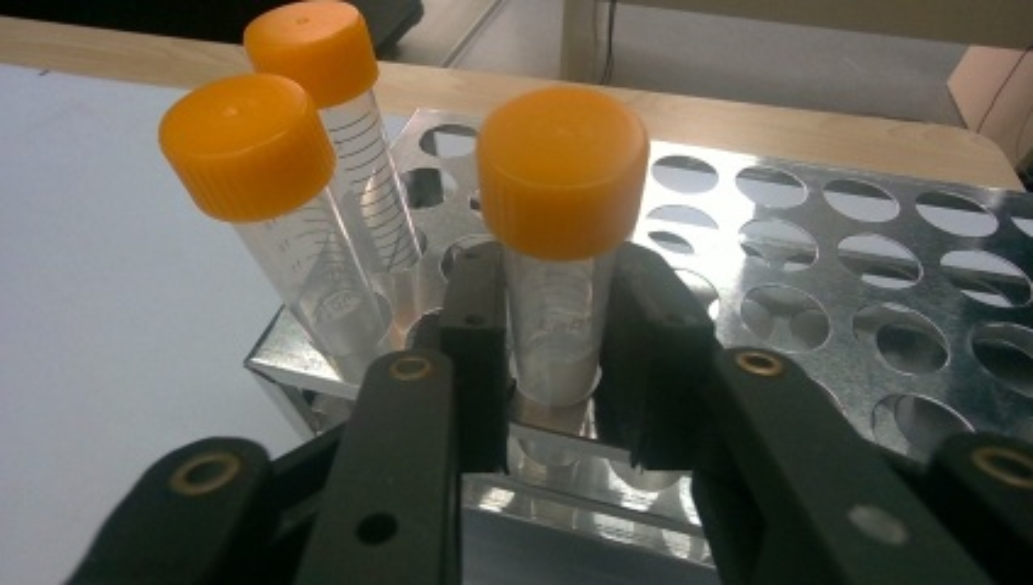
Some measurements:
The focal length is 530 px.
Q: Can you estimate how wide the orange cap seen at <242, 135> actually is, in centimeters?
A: roughly 1.9 centimeters
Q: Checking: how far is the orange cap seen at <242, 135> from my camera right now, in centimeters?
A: roughly 6.8 centimeters
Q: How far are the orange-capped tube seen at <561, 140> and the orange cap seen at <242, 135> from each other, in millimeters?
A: roughly 42 millimeters
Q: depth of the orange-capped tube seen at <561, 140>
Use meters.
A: roughly 0.055 meters
